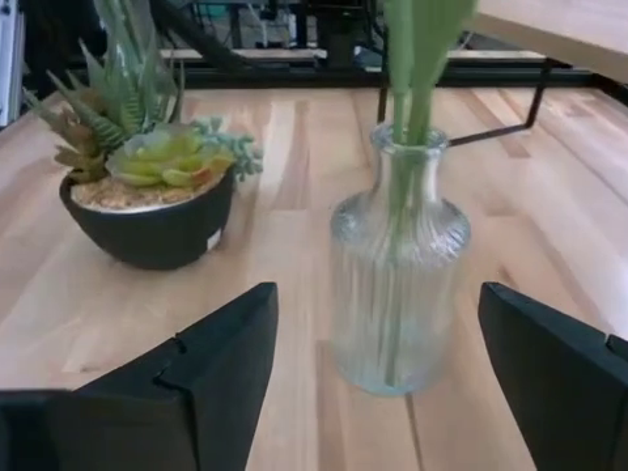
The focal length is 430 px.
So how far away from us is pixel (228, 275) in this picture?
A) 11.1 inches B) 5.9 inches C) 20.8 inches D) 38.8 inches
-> A
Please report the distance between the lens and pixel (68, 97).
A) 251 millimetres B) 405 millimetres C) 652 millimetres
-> A
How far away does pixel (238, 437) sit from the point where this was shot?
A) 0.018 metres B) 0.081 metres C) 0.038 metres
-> B
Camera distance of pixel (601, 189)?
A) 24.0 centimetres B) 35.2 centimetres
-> B
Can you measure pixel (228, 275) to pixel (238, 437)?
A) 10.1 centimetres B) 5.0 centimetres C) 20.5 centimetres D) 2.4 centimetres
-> C
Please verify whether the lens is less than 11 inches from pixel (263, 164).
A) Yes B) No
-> B
